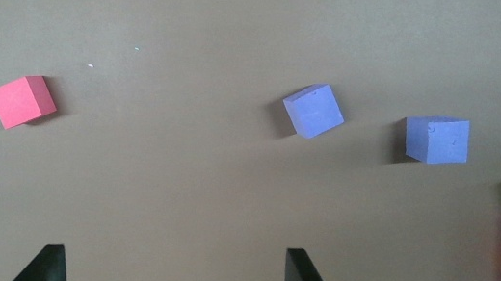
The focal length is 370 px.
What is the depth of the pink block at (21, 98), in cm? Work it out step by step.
True size ≈ 6.0 cm
Endpoints: (14, 81), (30, 120)
Size in the image = sqrt((30 - 14)^2 + (120 - 81)^2) = 42 px
Depth = focal length * true size / size in the image = 370 * 6.0 / 42 = 52.9 cm
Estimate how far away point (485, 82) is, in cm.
59.2
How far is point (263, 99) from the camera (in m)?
0.593
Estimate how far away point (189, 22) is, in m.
0.575
